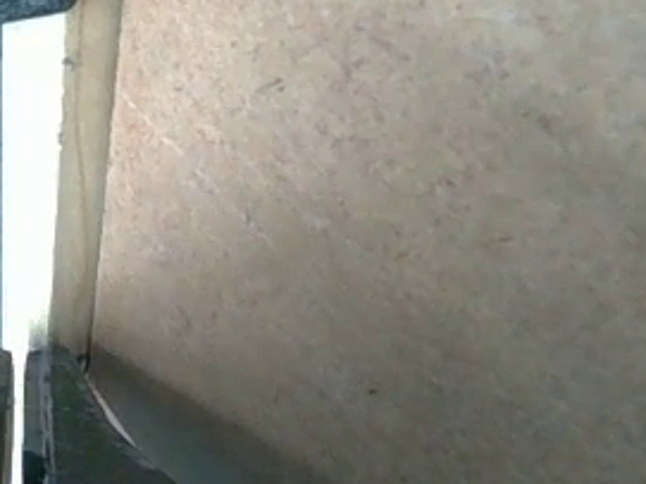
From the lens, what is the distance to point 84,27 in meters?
0.110

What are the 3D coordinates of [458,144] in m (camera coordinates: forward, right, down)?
(0.080, 0.009, -0.007)

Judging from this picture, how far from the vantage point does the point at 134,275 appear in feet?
0.425

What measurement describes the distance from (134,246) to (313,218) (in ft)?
0.121

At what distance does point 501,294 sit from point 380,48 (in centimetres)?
2.1

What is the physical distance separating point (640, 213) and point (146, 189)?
63mm

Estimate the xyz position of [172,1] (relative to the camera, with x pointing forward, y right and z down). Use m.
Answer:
(0.102, -0.015, -0.024)

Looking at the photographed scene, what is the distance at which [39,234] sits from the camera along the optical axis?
0.133 metres

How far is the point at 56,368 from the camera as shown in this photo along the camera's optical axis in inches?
4.98

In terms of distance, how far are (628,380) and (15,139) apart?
0.274 ft

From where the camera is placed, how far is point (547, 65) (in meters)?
0.072

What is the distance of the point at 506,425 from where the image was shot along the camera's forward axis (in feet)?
0.285

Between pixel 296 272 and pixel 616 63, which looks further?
pixel 296 272

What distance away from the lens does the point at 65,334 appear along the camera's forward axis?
0.468ft

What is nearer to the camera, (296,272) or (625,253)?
(625,253)

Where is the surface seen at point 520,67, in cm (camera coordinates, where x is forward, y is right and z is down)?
(7.4, 1.3, -1.2)

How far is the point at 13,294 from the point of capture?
148 millimetres

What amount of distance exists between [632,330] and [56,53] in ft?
0.223

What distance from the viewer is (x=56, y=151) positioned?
0.121 m
